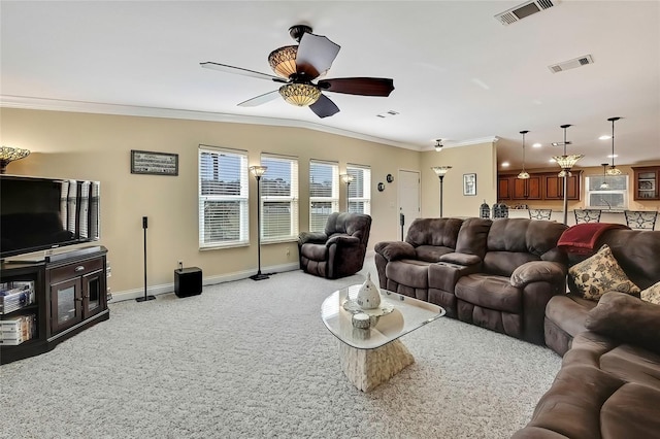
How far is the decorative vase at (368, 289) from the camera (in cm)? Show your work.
Endpoints: (368, 272), (368, 309)
Real span: about 30.1 cm
Span in the image = 309 - 272 = 37 px
Focal length: about 310 px
Depth = focal length * real span / span in the image = 310 * 30.1 / 37 = 252.2 cm
